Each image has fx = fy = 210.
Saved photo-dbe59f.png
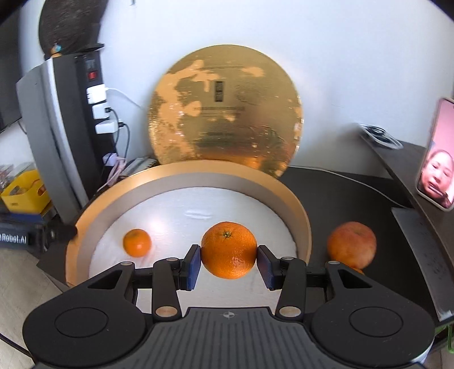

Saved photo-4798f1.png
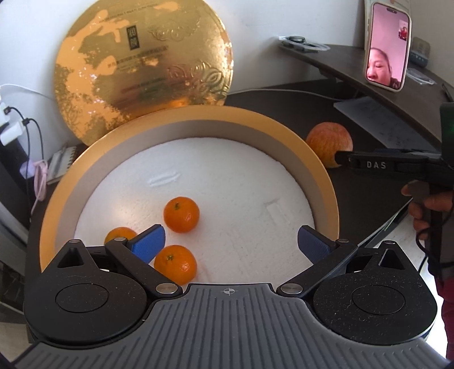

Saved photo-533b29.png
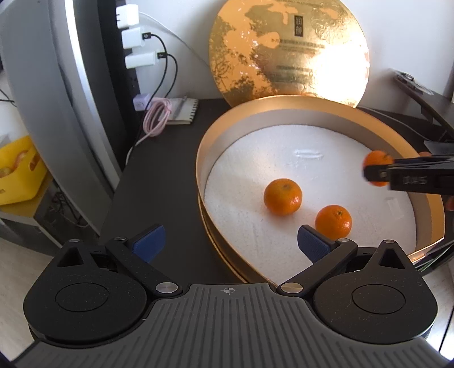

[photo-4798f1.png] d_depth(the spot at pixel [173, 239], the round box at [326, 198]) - 3.3 centimeters
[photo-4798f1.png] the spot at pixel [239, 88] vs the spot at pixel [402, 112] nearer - the spot at pixel [402, 112]
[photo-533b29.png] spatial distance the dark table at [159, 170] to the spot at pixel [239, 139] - 15.0 centimeters
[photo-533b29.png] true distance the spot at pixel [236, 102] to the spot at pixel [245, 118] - 8.2 centimeters
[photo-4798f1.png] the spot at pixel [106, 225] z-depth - 26.2 centimeters
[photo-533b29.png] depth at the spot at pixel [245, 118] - 35.3 centimeters
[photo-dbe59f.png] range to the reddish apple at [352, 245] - 26.3 centimeters
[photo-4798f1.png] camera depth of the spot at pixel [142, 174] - 32.6 centimeters
